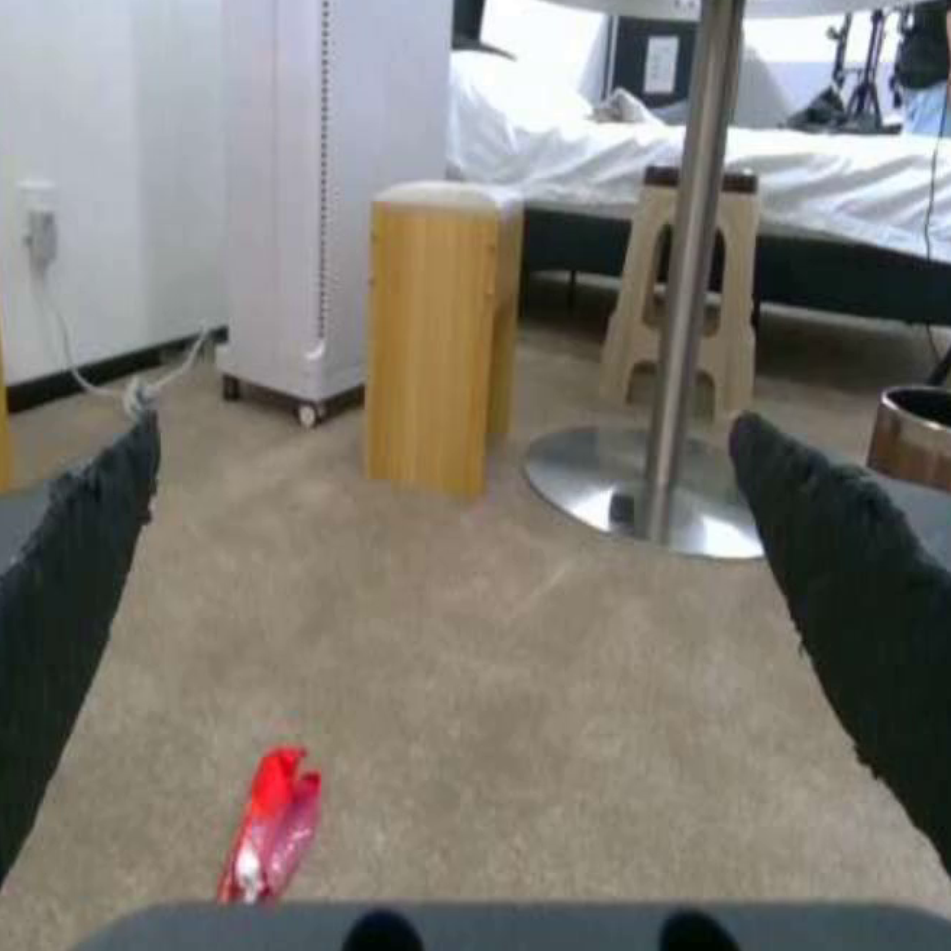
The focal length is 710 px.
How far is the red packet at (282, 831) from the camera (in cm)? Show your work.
True span ≈ 6.7 cm
Edge pixels: (243, 819), (312, 841)
Apparent span = √((312 - 243)² + (841 - 819)²) = 72 px
Depth = focal length × true span / apparent span = 710 × 6.7 / 72 = 66.1 cm
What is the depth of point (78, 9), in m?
1.575
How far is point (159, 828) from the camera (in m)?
0.664
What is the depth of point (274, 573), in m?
1.052
